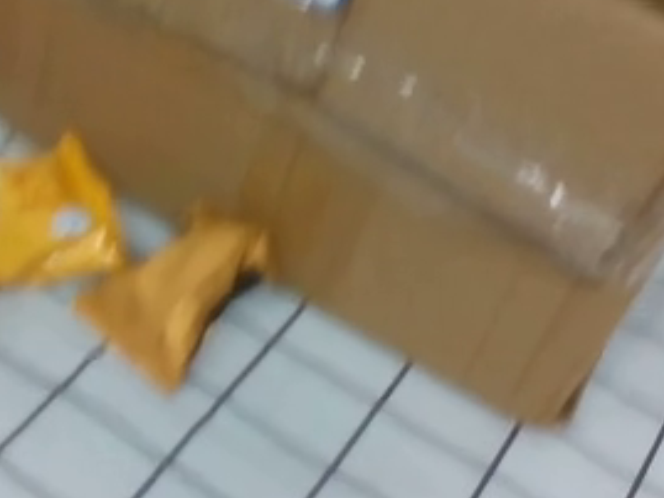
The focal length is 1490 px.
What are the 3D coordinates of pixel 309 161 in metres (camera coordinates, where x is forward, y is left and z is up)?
(0.560, 0.008, 0.033)

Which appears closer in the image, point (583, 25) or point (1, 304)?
point (583, 25)

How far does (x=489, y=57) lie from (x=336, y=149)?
81 mm

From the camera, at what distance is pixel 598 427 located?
1.982ft

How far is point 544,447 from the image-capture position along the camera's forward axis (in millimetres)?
588

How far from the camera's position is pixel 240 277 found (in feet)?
1.893

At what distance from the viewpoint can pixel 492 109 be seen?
500 millimetres

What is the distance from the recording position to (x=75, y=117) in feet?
1.975

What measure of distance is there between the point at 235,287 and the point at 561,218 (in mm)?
133

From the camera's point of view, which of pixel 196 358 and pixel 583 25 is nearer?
pixel 583 25

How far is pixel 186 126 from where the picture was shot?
0.578 meters

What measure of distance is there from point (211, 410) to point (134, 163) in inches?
4.48

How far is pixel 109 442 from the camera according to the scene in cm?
52.6

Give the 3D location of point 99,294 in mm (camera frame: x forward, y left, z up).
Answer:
(560, 87, -17)

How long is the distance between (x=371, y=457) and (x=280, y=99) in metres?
0.136

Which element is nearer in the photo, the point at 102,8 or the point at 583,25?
the point at 583,25

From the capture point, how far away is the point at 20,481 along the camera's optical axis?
50.3 centimetres

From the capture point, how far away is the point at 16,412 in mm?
521

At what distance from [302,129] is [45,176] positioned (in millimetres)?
103

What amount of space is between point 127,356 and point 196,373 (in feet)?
0.088

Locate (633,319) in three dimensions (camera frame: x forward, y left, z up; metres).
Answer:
(0.656, -0.128, -0.030)
